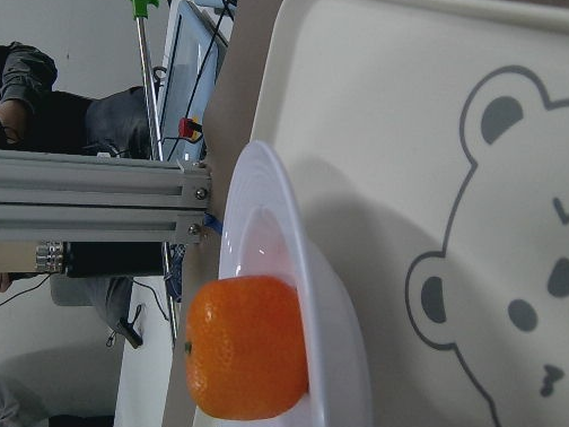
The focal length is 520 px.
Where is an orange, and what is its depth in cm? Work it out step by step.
Position in the image: (245, 337)
Edges: (240, 277), (250, 419)
Size in pixels = sqrt((250 - 240)^2 + (419 - 277)^2) = 142 px
Actual size ≈ 5.7 cm
Depth = focal length * actual size / size in pixels = 520 * 5.7 / 142 = 20.9 cm
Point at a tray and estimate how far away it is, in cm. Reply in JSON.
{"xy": [453, 133], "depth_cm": 19.0}
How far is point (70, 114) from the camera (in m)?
1.399
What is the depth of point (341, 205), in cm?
25.6
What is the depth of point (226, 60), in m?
0.415
